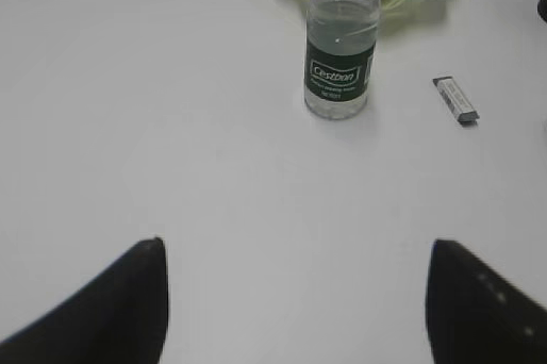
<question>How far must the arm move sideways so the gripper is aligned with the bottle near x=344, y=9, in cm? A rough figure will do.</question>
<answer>right by 4 centimeters</answer>
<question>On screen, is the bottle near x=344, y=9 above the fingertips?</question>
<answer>yes</answer>
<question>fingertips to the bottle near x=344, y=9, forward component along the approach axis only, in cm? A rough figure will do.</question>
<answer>approximately 31 centimeters</answer>
